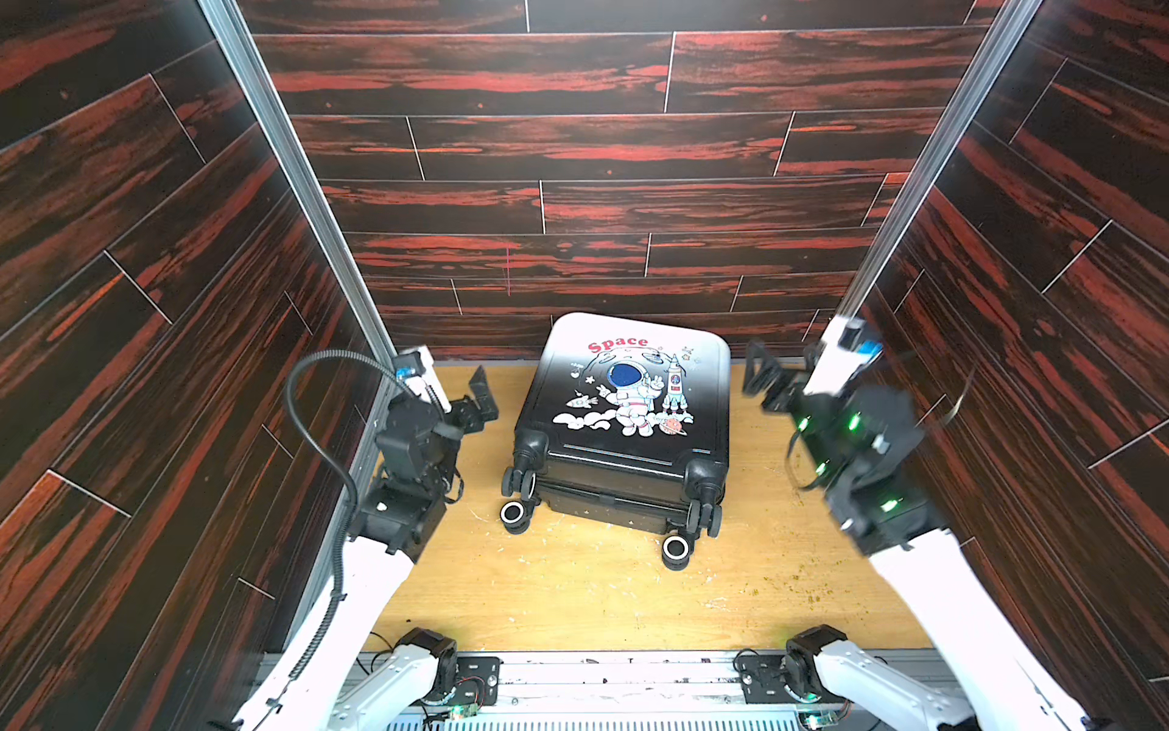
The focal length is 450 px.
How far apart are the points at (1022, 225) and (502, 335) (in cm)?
101.3
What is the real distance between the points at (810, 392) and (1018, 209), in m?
0.484
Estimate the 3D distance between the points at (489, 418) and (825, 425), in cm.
43.9
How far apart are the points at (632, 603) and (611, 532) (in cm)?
14.3
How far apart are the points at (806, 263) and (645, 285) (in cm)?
36.5
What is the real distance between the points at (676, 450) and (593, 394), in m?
0.190
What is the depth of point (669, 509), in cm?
80.0
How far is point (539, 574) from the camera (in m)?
0.868
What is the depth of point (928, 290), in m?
0.861
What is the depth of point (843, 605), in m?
0.833
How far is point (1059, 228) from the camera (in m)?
0.622
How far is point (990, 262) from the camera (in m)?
0.725
